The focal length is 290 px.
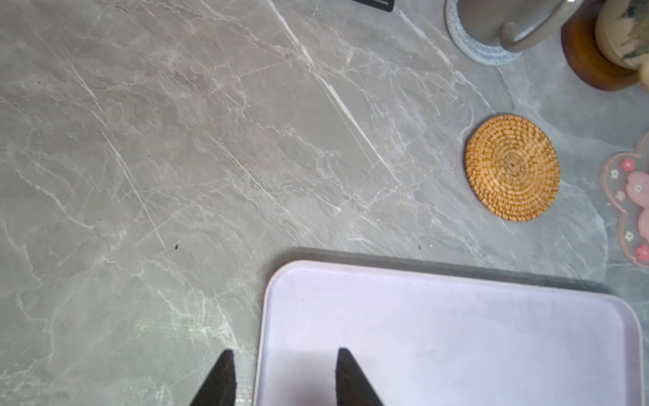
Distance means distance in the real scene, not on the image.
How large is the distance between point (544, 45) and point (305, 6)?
281 mm

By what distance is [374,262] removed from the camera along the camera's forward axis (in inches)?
11.41

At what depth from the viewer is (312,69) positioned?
29.8 centimetres

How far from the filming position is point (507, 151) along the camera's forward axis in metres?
0.332

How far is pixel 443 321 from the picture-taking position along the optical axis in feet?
0.971

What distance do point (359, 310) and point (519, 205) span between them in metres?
0.199

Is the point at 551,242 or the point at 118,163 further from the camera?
the point at 551,242

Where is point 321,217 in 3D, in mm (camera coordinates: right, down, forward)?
(-5, 14, 283)

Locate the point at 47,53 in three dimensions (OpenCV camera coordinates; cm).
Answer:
(-26.3, -13.4, 23.9)

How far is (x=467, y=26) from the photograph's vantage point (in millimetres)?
334

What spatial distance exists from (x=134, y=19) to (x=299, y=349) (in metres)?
0.339

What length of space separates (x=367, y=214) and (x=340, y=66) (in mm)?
148

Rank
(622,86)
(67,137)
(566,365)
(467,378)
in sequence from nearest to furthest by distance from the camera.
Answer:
(67,137), (467,378), (566,365), (622,86)

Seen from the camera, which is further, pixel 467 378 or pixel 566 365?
pixel 566 365

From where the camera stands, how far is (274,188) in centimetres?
27.5

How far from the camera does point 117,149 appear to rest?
0.803 ft

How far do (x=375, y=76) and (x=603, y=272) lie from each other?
1.027ft

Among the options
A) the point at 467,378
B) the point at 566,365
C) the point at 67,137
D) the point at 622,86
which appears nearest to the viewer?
the point at 67,137

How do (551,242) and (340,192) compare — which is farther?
(551,242)

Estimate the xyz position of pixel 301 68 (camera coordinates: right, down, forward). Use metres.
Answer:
(-0.025, -0.131, 0.296)

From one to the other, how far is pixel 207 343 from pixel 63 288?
0.440 ft

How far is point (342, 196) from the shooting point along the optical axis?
0.952ft

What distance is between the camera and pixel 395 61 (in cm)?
32.1
